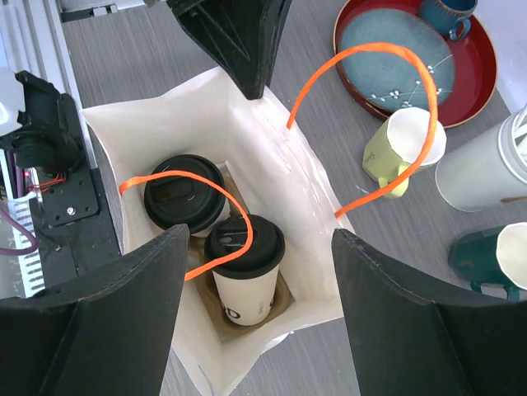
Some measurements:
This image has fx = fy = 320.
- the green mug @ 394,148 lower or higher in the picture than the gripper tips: Higher
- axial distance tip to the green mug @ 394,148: 23.0cm
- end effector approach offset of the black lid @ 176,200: 12.8cm
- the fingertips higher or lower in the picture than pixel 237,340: Higher
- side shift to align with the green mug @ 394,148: Right 16.6cm
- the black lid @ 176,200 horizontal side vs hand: Left
